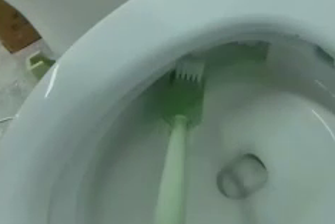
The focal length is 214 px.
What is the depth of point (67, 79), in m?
0.158
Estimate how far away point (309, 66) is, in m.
0.266
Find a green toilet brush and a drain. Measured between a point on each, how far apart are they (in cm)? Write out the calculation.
Green toilet brush: pixel (168, 198), depth ≈ 12.4 cm
Drain: pixel (241, 177), depth ≈ 37.7 cm
Difference in the image plane ≈ 14.0 cm
Depth difference = 37.7 - 12.4 = 25.3 cm
Straight-line distance = √(difference in the image plane² + depth difference²) = √(14.0² + 25.3²) = 28.9 cm
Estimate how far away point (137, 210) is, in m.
0.274
